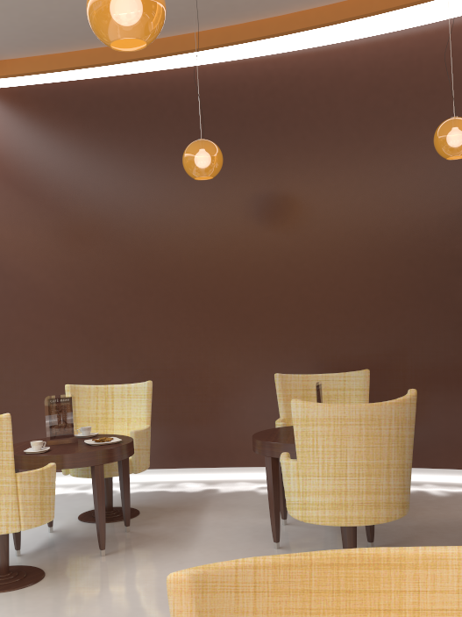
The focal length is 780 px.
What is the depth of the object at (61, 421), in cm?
528.9
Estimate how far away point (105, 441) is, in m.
5.224
